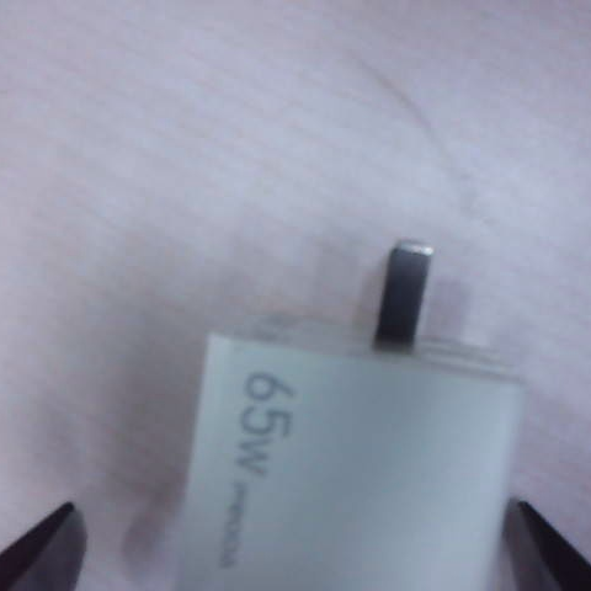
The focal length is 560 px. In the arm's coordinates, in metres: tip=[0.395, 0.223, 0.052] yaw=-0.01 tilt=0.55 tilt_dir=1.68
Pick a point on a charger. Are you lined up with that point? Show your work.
Charger: at (356, 468)
Going straight down, the gripper lands at: (297, 511)
Offset right in the image: about 0.012 m
Offset up in the image: about 0.016 m
Image right, in the arm's axes = (cos(yaw), sin(yaw)) = (cos(-0.01), sin(-0.01)) = (1.000, -0.010)
Image up, in the arm's axes = (-sin(yaw), cos(yaw)) = (0.010, 1.000)
Move = offset right * image right + offset up * image up = 0.012 * (1.000, -0.010) + 0.016 * (0.010, 1.000) = (0.012, 0.016) m
New position = tip + move = (0.395, 0.223) + (0.012, 0.016) = (0.407, 0.239) m
Length of the move = sqrt(0.012^2 + 0.016^2) = 0.02000 m
Lined up (within 0.02 m)? 0.02000 >= 0.02, so no
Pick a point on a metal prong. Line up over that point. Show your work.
Metal prong: at (404, 291)
Going straight down, the gripper lands at: (297, 511)
Offset right in the image: about 0.018 m
Offset up in the image: about 0.038 m
Image right, in the arm's axes = (cos(yaw), sin(yaw)) = (cos(-0.01), sin(-0.01)) = (1.000, -0.010)
Image up, in the arm's axes = (-sin(yaw), cos(yaw)) = (0.010, 1.000)
Move = offset right * image right + offset up * image up = 0.018 * (1.000, -0.010) + 0.038 * (0.010, 1.000) = (0.018, 0.038) m
New position = tip + move = (0.395, 0.223) + (0.018, 0.038) = (0.413, 0.261) m
Length of the move = sqrt(0.018^2 + 0.038^2) = 0.042 m
Lined up before the move (within 0.02 m)? 0.042 >= 0.02, so no
